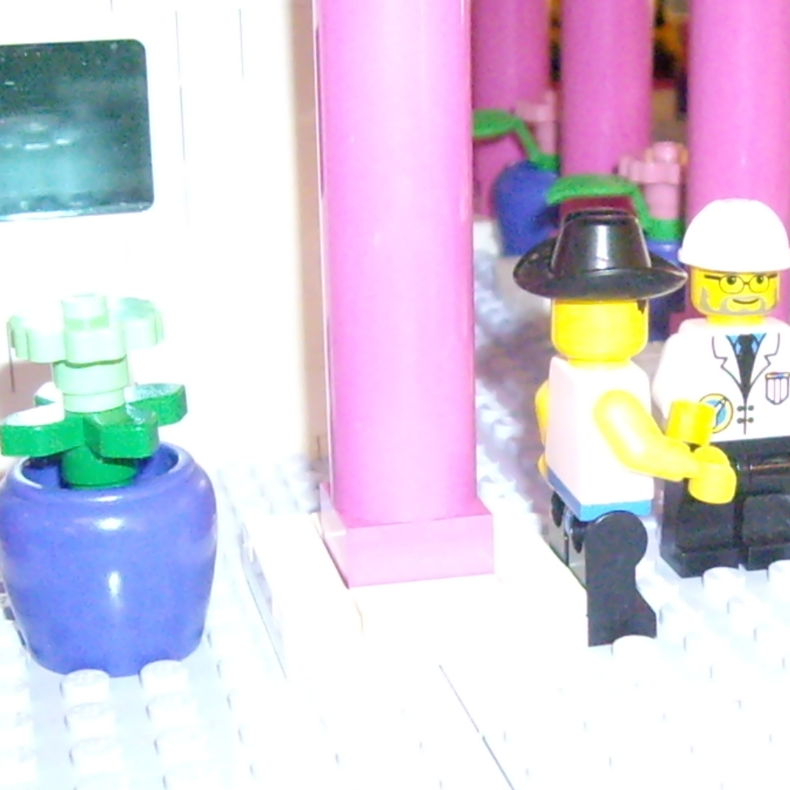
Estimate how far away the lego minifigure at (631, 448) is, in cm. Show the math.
Edges: (568, 201), (654, 632)
Actual span: about 4.8 cm
Apparent span = sqrt((654 - 568)^2 + (632 - 201)^2) = 439 px
Focal length: about 1970 px
Distance from the camera = focal length * actual span / apparent span = 1970 * 4.8 / 439 = 21.5 cm
